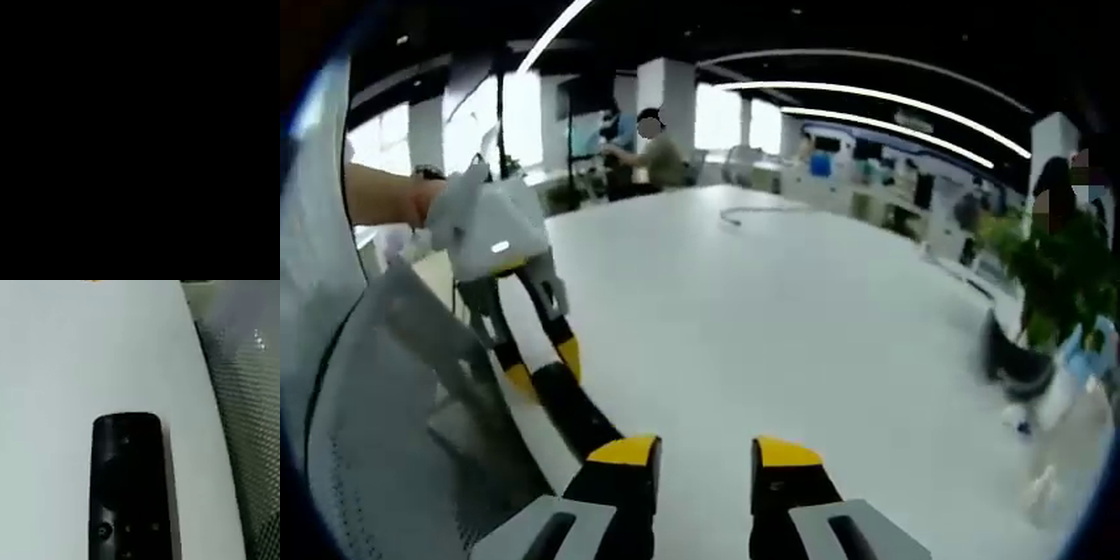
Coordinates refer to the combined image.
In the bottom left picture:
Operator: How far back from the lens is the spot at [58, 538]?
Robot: Roughly 5.4 inches.
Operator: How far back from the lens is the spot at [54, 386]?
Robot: Roughly 8.0 inches.
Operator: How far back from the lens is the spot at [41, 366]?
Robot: Roughly 8.6 inches.
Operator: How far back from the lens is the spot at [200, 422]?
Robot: Roughly 7.0 inches.
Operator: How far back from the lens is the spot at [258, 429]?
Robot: Roughly 7.1 inches.
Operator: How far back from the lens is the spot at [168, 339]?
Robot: Roughly 9.1 inches.
